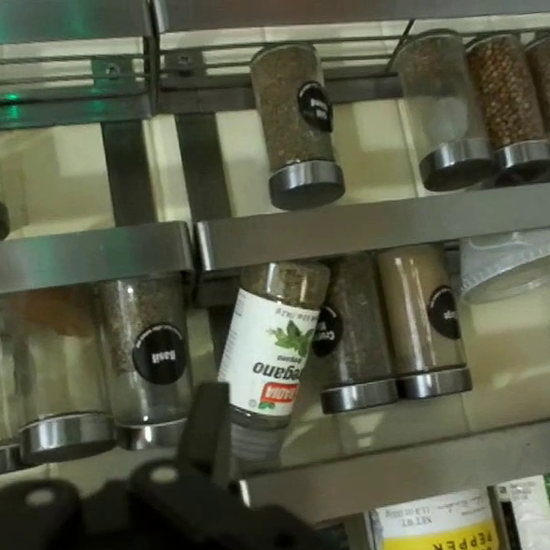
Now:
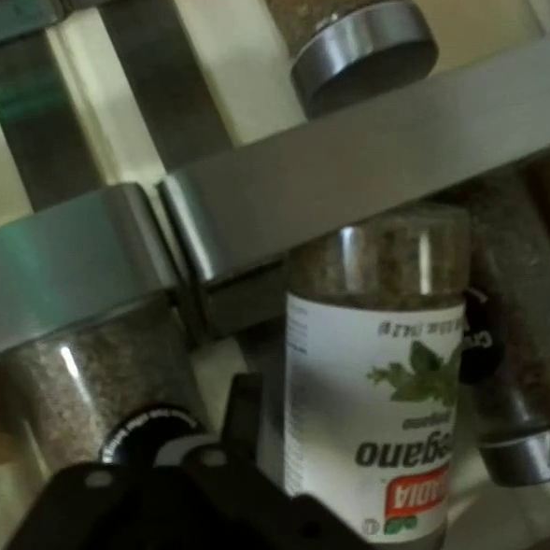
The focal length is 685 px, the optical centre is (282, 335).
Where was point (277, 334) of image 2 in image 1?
[229, 308]
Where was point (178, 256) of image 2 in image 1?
[195, 258]
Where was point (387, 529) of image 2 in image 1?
[260, 406]
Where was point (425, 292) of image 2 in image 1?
[301, 300]
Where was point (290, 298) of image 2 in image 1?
[240, 289]
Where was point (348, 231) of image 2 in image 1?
[273, 265]
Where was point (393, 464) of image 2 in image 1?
[269, 375]
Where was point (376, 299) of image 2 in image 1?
[277, 297]
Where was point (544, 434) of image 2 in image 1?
[351, 387]
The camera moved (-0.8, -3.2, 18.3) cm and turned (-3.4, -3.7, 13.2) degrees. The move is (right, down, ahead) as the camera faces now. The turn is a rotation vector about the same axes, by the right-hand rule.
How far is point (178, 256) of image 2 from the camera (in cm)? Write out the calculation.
Match in image 1: (195, 258)
Lens distortion: small
Corrected for the turn = (195, 258) rotated by (3.4, 3.7, -13.2) degrees = (219, 234)
Parallax in x = 219 − 178 = 41 px
Pixels from centre = 219 − 282 = -63 px
Depth = (focal length × move right − pixels from centre × move ahead) / parallax = (685 × (-0.8) − (-63) × 18.3) / 41 = (-548 − (-1152.9)) / 41 = 604.9 / 41 = 14.8 cm
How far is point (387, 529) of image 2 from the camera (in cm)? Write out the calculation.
Match in image 1: (260, 406)
Lens distortion: small
Corrected for the turn = (260, 406) rotated by (3.4, 3.7, -13.2) degrees = (316, 364)
Parallax in y = 364 − 529 = -165 px
Pixels from centre = 364 − 335 = 29 px
Depth = (focal length × move down − pixels from centre × move ahead) / parallax = (685 × (-3.2) − 29 × 18.3) / (-165) = (-2192 − 530.7) / (-165) = -2722.7 / (-165) = 16.5 cm
